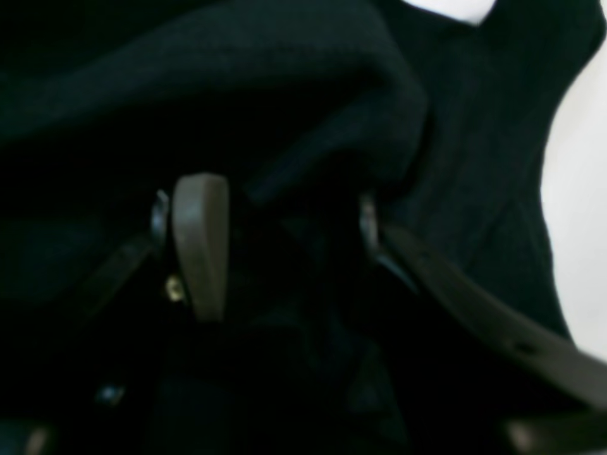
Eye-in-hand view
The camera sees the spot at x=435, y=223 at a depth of 12 centimeters.
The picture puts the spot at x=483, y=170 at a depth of 12 centimeters.
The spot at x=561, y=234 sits 13 centimeters from the camera.
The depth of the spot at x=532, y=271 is 12 centimeters.
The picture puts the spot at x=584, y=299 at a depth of 14 centimeters.
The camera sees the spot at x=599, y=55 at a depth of 13 centimeters.
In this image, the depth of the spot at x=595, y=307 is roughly 14 centimeters.
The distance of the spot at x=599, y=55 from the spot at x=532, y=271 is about 8 centimeters.
